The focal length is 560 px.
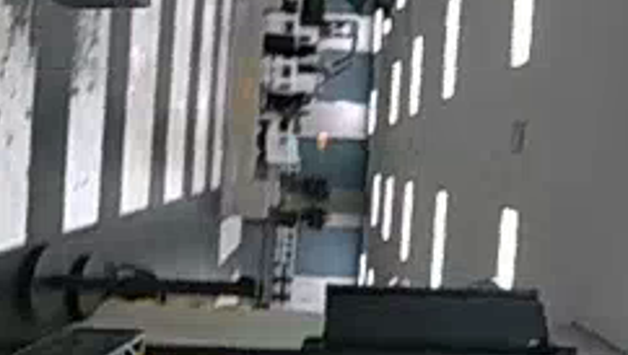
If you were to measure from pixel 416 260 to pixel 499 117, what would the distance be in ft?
10.623

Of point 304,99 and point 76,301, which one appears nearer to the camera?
point 76,301

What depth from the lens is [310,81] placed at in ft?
34.309

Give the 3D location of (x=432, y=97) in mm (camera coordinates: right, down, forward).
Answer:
(1614, -1096, 7546)

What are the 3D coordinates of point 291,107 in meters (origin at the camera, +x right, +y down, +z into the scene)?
(-0.385, -1.282, 10.307)

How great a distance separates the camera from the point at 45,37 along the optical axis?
7.560 feet

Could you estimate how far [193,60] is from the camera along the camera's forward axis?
4849mm

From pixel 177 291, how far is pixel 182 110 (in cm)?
249.7

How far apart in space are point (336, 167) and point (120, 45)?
35.064 feet

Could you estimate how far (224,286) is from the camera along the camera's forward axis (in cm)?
243.8

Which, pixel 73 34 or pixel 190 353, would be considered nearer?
pixel 190 353

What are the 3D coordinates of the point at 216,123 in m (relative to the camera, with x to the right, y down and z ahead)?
(-1.051, -0.598, 6.228)

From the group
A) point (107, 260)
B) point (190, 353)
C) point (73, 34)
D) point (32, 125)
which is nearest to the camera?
point (190, 353)

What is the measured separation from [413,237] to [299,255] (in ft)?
19.894

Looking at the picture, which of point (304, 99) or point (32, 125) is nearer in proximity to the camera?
point (32, 125)

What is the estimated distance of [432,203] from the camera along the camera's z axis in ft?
23.224

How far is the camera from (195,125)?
17.047ft

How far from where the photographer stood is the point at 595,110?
10.391 ft

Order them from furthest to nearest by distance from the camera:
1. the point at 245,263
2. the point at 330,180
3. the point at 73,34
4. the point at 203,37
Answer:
the point at 330,180 → the point at 245,263 → the point at 203,37 → the point at 73,34

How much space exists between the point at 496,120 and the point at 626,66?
6.834 ft

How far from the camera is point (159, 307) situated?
311.8 centimetres

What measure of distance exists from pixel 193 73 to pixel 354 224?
9.239 m

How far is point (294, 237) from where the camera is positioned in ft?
43.004
